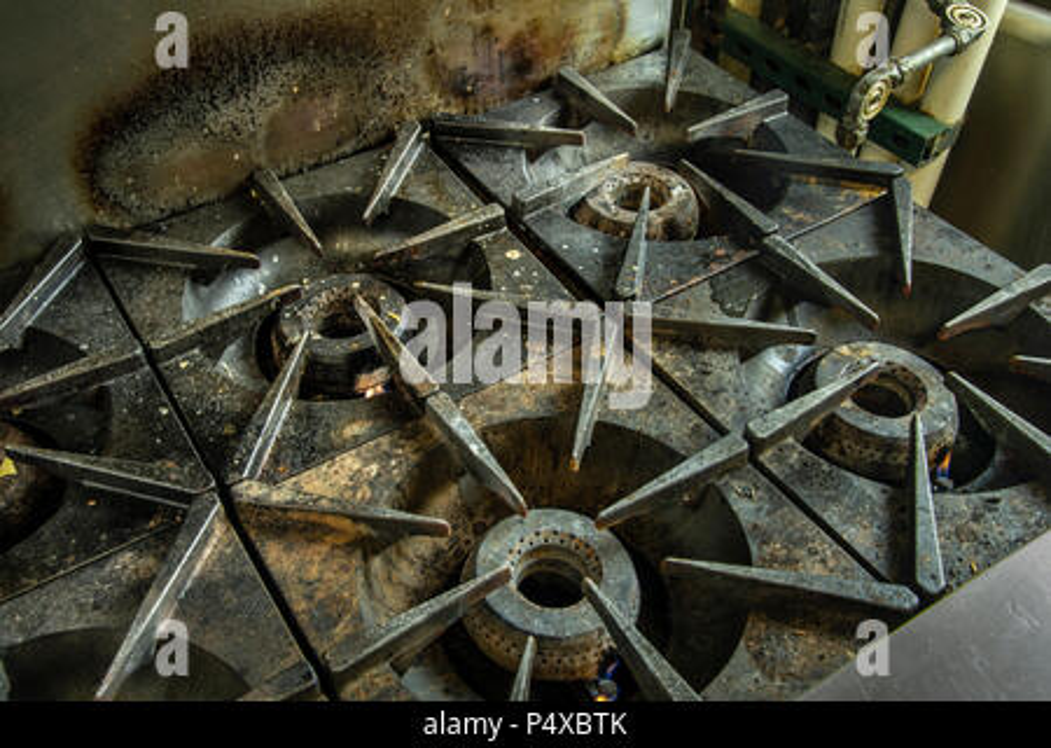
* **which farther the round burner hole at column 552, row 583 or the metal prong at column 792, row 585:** The round burner hole.
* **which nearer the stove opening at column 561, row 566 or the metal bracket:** The stove opening.
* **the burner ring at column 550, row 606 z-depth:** 34.1 in.
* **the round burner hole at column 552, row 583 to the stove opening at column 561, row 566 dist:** 1.5 in.
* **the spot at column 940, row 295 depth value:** 37.1 in.
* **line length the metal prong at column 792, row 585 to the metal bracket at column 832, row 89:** 18.9 in.
